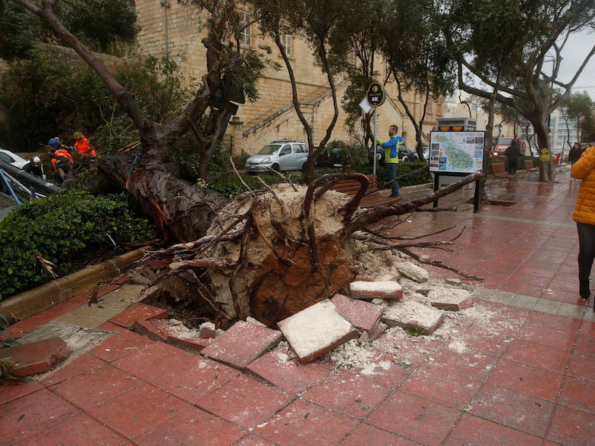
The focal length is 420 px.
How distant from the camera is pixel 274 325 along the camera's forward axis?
12.8ft

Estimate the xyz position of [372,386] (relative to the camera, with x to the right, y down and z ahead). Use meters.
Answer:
(0.46, 1.02, 2.62)

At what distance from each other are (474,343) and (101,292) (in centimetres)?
368

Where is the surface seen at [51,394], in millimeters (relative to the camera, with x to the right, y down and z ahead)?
(-1523, 1061, 2602)

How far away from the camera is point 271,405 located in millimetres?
2433

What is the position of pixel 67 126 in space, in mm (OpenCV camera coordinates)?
(-8670, -3641, 15787)

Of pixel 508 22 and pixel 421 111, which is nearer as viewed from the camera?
pixel 508 22

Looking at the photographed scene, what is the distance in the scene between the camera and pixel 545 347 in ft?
10.2

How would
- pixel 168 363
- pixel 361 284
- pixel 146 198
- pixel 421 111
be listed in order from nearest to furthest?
pixel 168 363 → pixel 361 284 → pixel 146 198 → pixel 421 111

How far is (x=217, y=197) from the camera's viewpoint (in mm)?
5051

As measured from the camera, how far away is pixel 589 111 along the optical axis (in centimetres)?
4186

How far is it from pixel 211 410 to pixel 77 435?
695mm

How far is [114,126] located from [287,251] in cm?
627

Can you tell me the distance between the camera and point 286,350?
2972 mm

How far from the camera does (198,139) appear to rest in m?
8.25

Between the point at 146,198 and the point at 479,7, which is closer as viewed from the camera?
the point at 146,198

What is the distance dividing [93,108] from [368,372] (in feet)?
52.0

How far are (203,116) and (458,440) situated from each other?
9612 mm

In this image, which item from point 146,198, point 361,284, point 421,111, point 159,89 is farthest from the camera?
point 421,111

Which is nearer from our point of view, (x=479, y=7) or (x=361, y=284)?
(x=361, y=284)

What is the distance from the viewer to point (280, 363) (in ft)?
9.26

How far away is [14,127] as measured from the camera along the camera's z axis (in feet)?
49.8

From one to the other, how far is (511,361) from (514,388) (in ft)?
1.13
